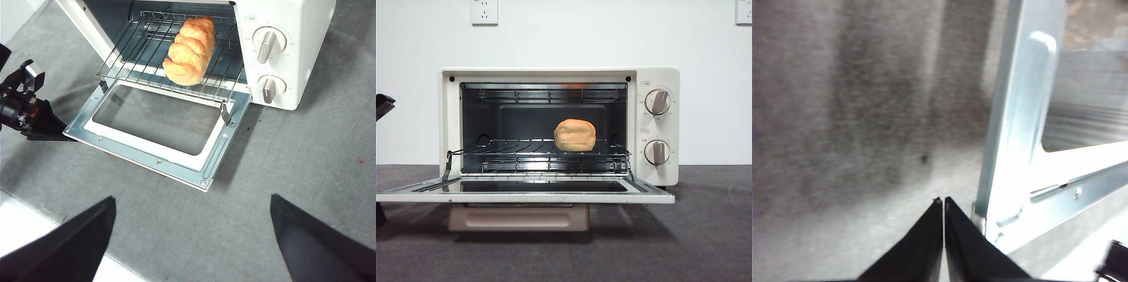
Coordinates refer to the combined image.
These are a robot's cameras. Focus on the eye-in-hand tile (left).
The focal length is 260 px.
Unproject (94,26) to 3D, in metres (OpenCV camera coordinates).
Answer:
(-0.159, -0.184, 0.430)

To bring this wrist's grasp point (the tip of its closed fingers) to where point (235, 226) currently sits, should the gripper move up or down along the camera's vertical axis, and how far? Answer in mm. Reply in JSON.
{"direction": "down", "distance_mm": 86}

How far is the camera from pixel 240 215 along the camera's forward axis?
35.9cm

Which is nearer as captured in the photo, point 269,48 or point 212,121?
point 269,48

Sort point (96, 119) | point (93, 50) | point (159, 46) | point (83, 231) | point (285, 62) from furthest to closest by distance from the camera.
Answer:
1. point (93, 50)
2. point (96, 119)
3. point (159, 46)
4. point (285, 62)
5. point (83, 231)

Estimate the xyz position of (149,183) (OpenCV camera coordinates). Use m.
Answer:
(-0.070, 0.070, 0.425)

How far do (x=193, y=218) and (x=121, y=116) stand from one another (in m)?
0.251

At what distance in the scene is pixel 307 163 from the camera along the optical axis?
0.366m

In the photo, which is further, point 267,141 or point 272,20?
point 267,141

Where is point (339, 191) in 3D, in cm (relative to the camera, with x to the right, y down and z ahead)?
(18.6, 6.5, 33.8)

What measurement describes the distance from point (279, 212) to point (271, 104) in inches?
11.79

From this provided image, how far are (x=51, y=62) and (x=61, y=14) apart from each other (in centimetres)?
19.3

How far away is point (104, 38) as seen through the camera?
0.457 metres

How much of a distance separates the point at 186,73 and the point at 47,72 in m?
0.454

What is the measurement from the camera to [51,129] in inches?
18.42

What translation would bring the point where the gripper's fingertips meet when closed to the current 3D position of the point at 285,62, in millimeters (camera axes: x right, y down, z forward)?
(104, -118, 178)

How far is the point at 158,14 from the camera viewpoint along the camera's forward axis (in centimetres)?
43.4

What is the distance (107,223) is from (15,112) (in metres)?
0.391

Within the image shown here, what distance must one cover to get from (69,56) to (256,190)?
21.89 inches

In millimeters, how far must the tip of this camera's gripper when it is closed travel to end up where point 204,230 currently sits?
259

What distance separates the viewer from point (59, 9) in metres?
0.784

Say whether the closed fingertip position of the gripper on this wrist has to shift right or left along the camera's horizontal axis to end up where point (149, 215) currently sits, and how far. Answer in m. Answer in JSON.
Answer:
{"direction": "left", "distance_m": 0.067}

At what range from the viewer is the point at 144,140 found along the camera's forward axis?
43.0 centimetres

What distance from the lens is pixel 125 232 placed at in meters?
0.396

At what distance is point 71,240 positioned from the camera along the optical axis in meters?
0.085

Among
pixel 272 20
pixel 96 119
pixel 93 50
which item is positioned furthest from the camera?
pixel 93 50

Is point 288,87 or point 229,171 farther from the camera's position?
point 229,171
